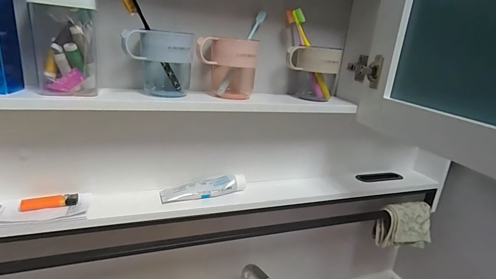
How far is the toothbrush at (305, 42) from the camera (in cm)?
60.2
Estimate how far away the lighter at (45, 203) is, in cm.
51.7
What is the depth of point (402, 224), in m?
0.745
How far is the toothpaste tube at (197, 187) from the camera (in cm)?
60.4
